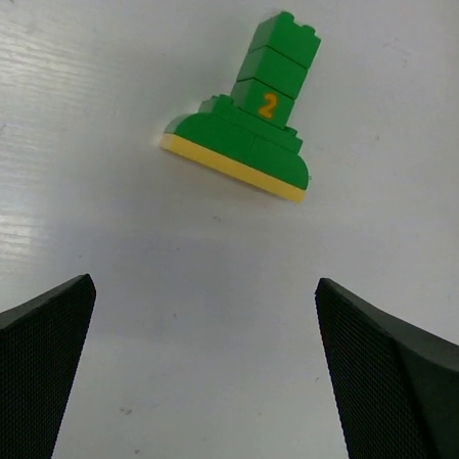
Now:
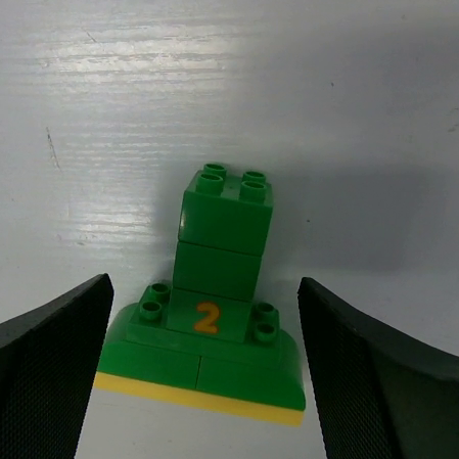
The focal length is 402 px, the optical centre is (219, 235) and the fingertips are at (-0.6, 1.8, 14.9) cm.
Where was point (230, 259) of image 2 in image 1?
[291, 66]
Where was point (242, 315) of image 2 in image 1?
[287, 109]
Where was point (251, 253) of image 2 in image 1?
[304, 66]
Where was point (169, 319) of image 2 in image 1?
[243, 101]
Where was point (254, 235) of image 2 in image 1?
[308, 54]
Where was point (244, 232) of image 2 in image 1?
[303, 50]
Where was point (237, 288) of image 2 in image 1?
[290, 89]
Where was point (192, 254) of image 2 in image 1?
[271, 57]
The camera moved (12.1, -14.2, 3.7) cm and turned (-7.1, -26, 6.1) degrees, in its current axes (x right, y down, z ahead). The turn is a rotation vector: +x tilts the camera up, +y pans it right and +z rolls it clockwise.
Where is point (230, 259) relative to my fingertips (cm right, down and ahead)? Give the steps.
Match in image 1: (291, 66)
Lens distortion: small
Without the rotation = (291, 66) rotated by (7.1, 26, -6.1) degrees = (498, -62)
Disparity in y = -62 - 259 = -321 px
Pixels from centre = -62 - 235 = -297 px
Depth = (focal length * move down - pixels from centre * move ahead) / disparity = (402 * (-14.2) - (-297) * 3.7) / (-321) = (-5708.4 - (-1098.9)) / (-321) = -4609.5 / (-321) = 14.4 cm
Right of the camera = (x - centre x) * depth / focal length = (230 - 219) * 14.4 / 402 = 0.4 cm
Down from the camera = (y - centre y) * depth / focal length = (259 - 235) * 14.4 / 402 = 0.9 cm
Offset = (right, down, depth) - fingertips = (0.4, 0.9, 14.4) - (-0.6, 1.8, 14.9) = (1.0, -0.9, -0.5) cm
Between the fingers? maybe
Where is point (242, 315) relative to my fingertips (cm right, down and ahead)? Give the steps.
Match in image 1: (287, 109)
Lens distortion: small
Without the rotation = (287, 109) rotated by (7.1, 26, -6.1) degrees = (495, -3)
Disparity in y = -3 - 315 = -318 px
Pixels from centre = -3 - 235 = -238 px
Depth = (focal length * move down - pixels from centre * move ahead) / disparity = (402 * (-14.2) - (-238) * 3.7) / (-318) = (-5708.4 - (-880.6)) / (-318) = -4827.8 / (-318) = 15.2 cm
Right of the camera = (x - centre x) * depth / focal length = (242 - 219) * 15.2 / 402 = 0.9 cm
Down from the camera = (y - centre y) * depth / focal length = (315 - 235) * 15.2 / 402 = 3.0 cm
Offset = (right, down, depth) - fingertips = (0.9, 3.0, 15.2) - (-0.6, 1.8, 14.9) = (1.5, 1.2, 0.3) cm
Between the fingers? maybe
